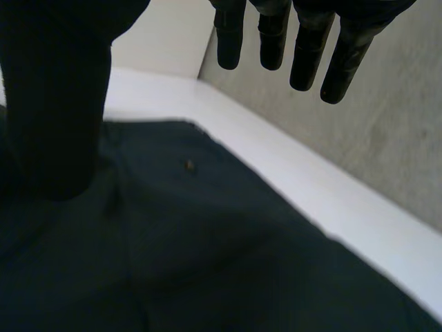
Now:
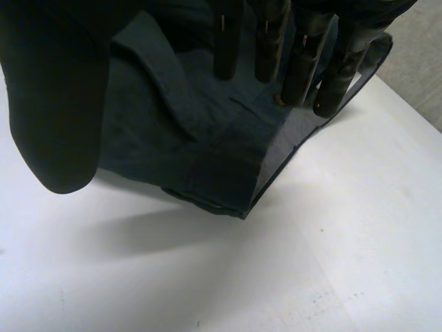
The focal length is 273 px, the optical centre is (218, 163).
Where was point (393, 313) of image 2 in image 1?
out of view
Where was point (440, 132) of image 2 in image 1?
[369, 187]
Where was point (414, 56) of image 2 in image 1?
[325, 122]
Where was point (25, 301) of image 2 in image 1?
out of view
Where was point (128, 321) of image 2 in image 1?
out of view
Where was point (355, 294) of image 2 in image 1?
out of view
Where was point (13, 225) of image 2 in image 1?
out of view
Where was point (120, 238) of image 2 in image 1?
out of view
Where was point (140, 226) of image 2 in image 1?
out of view
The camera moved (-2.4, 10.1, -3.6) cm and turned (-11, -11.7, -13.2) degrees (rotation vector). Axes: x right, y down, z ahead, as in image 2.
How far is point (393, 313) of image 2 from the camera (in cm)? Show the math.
Match in image 1: out of view, so can't triangulate
Depth by eye ≈ 19.3 cm
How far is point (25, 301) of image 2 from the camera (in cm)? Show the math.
Match in image 1: out of view, so can't triangulate
Depth by eye ≈ 12.2 cm
